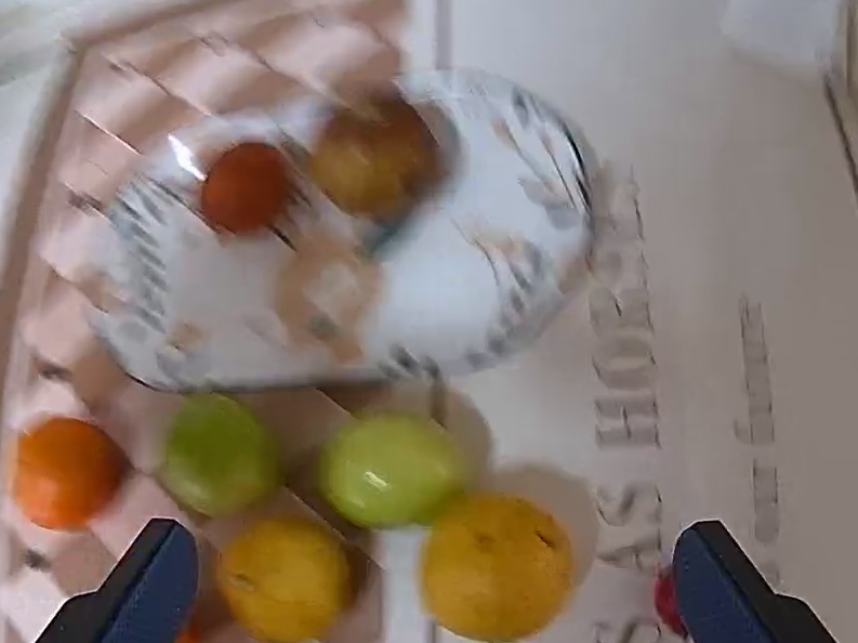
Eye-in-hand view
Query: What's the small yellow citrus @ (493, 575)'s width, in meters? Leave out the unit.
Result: 0.057
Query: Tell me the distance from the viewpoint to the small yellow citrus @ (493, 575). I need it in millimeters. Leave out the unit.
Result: 234
